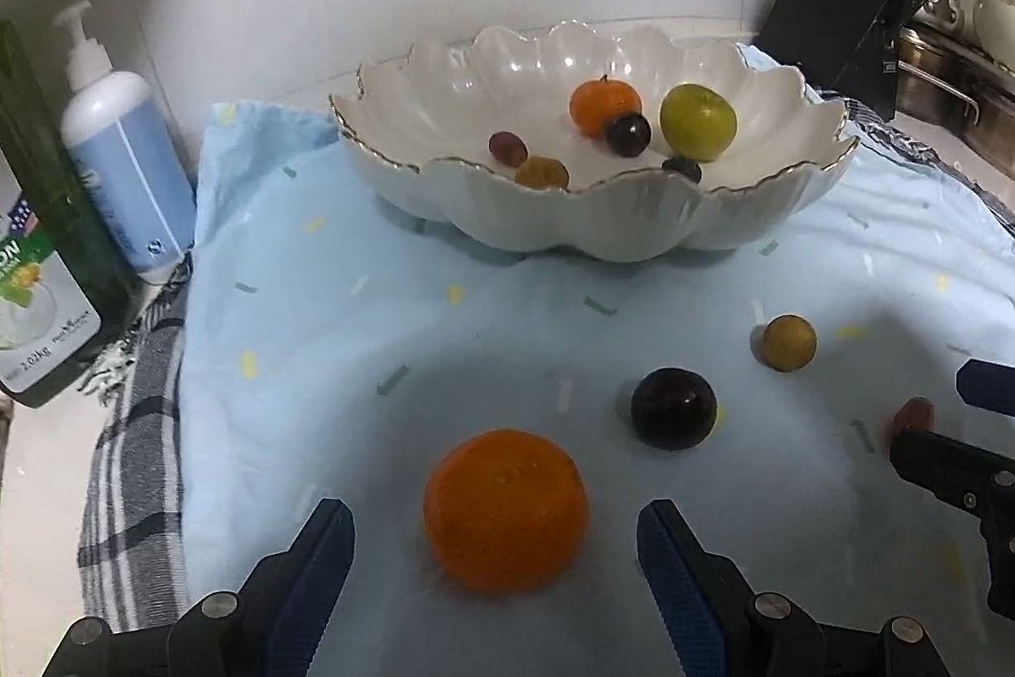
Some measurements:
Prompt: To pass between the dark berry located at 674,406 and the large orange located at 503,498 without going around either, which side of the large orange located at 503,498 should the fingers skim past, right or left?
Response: Right

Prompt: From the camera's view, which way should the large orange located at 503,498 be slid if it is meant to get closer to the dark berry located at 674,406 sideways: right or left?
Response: Right

